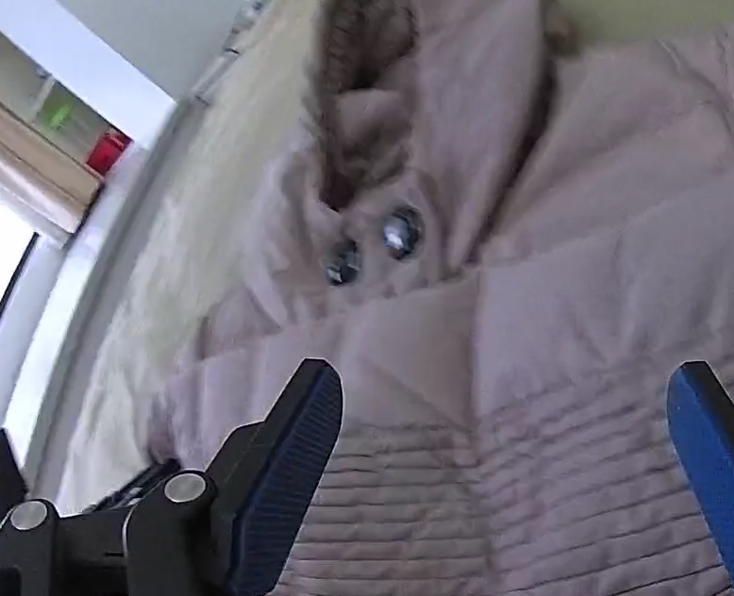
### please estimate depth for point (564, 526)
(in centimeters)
Approximately 16.6 centimeters

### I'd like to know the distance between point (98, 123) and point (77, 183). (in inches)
Approximately 10.3 inches

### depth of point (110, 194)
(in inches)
Approximately 75.2 inches

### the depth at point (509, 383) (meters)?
Approximately 0.205 meters

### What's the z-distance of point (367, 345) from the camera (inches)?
Approximately 10.7 inches

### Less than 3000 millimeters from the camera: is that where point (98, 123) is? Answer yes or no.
Yes

